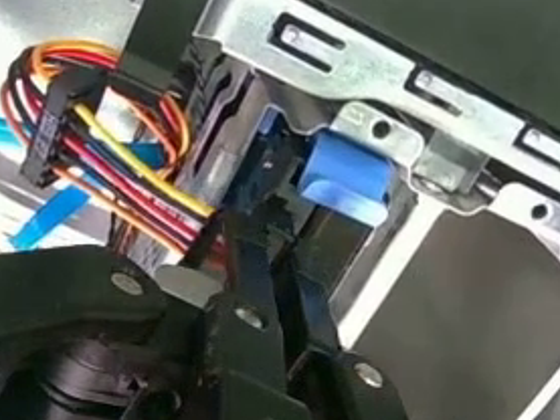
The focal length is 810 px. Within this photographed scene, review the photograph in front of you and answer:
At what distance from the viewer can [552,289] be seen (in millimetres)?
195

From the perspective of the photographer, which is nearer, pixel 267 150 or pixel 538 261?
pixel 267 150

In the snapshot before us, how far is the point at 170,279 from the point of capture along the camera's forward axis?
12.2 cm

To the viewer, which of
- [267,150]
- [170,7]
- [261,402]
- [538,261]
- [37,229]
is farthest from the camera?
[37,229]

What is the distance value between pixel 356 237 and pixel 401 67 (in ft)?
0.13

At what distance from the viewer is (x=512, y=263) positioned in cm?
22.5

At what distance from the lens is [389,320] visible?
0.960 feet

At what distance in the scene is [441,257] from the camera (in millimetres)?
274

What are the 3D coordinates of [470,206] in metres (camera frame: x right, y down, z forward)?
(0.036, 0.000, 0.160)

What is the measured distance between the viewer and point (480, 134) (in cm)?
14.2

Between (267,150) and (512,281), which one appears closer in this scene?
(267,150)

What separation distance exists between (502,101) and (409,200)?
0.03m

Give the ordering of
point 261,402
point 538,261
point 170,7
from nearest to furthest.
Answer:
point 261,402, point 170,7, point 538,261

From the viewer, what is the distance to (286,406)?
9.4 cm

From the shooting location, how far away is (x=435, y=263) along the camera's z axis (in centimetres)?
27.7

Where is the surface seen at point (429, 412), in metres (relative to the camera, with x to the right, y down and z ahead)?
(0.043, 0.059, 0.232)

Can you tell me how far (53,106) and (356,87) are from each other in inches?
2.25

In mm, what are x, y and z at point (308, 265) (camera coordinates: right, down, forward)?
(5, 11, 158)

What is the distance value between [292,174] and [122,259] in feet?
0.17

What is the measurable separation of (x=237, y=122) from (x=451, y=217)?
129 mm

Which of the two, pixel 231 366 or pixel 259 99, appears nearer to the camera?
pixel 231 366

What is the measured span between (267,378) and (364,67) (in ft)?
0.19

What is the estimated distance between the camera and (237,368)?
103 millimetres
